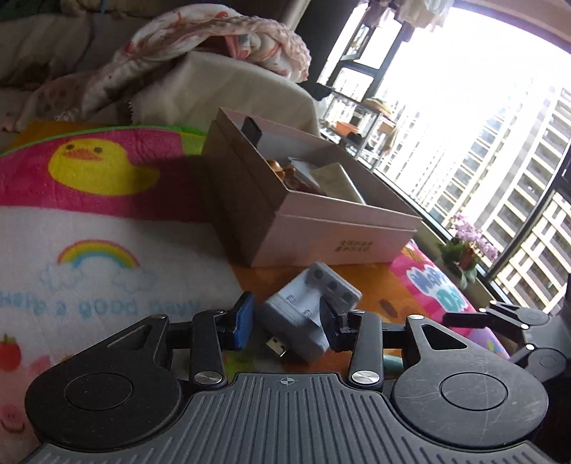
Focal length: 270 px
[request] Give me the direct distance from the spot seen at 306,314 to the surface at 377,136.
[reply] roughly 2.36 m
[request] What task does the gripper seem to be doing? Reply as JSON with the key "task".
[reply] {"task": "picking up or placing a small object on the table"}
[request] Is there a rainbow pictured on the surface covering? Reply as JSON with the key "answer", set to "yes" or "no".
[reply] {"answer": "yes"}
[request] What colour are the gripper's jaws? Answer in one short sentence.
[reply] The gripper's jaws are black.
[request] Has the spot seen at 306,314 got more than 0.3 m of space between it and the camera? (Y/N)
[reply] N
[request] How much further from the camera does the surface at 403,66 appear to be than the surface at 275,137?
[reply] roughly 1.75 m
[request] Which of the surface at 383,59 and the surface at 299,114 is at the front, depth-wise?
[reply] the surface at 299,114
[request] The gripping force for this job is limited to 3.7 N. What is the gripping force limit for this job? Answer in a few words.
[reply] 3.7 N
